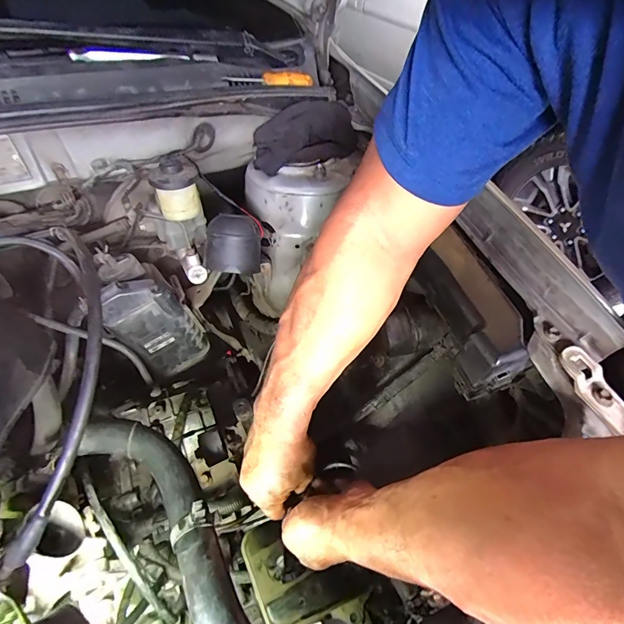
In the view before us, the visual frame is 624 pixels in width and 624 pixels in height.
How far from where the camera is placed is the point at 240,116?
1.791 feet

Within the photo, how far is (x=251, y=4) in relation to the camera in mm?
677

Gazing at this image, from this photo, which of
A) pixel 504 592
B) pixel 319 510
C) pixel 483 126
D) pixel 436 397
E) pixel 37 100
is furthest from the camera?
pixel 436 397

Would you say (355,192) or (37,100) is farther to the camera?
(37,100)

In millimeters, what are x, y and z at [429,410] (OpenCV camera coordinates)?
(169, 142, 542)

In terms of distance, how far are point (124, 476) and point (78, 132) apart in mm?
481

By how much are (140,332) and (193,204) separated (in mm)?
198

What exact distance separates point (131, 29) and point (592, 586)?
27.24 inches

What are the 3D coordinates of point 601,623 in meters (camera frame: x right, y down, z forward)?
(0.116, 0.125, 0.150)

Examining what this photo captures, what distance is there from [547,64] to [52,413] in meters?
0.54

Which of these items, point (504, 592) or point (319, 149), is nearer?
point (504, 592)

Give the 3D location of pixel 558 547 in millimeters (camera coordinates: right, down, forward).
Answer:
(112, 107, 171)

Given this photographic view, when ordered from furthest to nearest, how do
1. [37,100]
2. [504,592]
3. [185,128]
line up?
[185,128], [37,100], [504,592]

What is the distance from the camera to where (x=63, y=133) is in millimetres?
427

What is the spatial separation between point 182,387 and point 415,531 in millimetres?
527

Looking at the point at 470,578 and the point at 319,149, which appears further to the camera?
the point at 319,149

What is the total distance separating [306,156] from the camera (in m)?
0.55

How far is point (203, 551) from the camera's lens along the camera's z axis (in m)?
0.35

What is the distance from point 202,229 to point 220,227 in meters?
0.07

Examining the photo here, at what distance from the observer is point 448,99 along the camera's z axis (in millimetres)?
244

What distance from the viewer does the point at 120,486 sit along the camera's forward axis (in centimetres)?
56.4

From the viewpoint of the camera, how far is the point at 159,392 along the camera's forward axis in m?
0.67

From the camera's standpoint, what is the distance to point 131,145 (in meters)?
0.48
